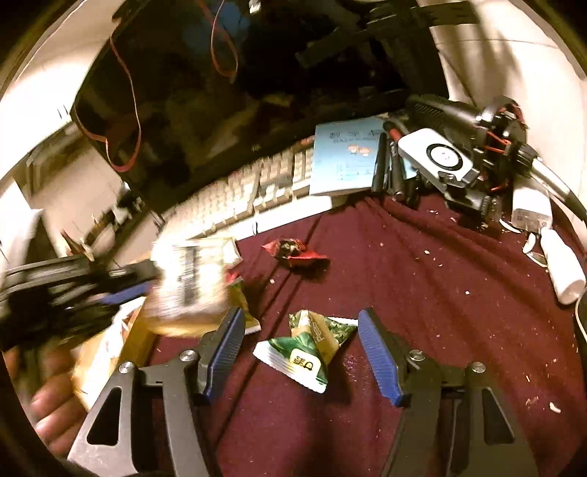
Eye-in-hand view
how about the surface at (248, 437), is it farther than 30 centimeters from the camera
no
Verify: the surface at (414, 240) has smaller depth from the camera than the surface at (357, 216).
yes
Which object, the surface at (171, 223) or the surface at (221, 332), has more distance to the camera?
surface at (171, 223)
